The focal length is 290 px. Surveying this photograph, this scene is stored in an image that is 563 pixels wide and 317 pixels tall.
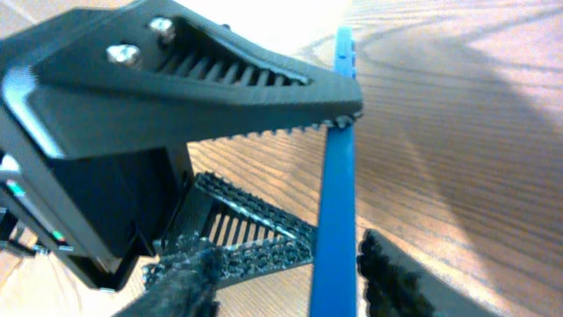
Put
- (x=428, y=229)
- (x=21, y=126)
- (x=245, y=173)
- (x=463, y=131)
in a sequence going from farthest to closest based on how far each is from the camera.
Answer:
(x=245, y=173) > (x=463, y=131) > (x=428, y=229) > (x=21, y=126)

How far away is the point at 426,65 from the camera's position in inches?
11.06

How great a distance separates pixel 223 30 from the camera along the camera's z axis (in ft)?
0.288

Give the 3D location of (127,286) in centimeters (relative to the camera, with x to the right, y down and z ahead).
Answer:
(-20.0, 17.0, 37.2)

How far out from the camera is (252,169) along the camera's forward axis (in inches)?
13.90

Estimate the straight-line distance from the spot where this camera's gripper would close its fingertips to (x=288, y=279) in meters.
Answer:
0.175

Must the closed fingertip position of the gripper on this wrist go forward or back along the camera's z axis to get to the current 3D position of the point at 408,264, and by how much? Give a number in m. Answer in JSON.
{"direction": "back", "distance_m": 0.025}

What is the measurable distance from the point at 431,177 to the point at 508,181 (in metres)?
0.049

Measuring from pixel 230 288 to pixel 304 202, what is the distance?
0.374 ft

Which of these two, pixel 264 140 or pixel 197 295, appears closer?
pixel 197 295

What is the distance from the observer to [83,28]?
0.071 meters

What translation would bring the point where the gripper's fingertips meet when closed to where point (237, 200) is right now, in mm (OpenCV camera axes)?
(-21, -12, 55)

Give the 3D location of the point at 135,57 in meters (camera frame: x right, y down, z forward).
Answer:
(-0.035, -0.025, 0.070)

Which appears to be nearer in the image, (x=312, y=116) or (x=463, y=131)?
(x=312, y=116)

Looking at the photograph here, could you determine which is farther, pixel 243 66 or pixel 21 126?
pixel 243 66

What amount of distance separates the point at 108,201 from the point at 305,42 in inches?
15.28

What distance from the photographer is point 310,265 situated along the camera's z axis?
9.71 inches

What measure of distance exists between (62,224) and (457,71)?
30.3 centimetres

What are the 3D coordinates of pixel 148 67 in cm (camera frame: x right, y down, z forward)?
(-3.4, -2.4, 7.5)

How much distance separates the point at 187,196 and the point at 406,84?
23.9 centimetres

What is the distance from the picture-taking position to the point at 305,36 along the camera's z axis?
43.0cm

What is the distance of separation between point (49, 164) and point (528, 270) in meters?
0.236

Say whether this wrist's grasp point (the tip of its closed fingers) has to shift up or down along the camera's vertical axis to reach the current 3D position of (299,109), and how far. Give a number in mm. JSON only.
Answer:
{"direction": "up", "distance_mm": 47}

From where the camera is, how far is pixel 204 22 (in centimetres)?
8.8

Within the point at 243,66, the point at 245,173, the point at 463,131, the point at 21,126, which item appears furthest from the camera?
the point at 245,173

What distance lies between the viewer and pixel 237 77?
83 mm

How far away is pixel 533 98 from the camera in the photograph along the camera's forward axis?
0.696 ft
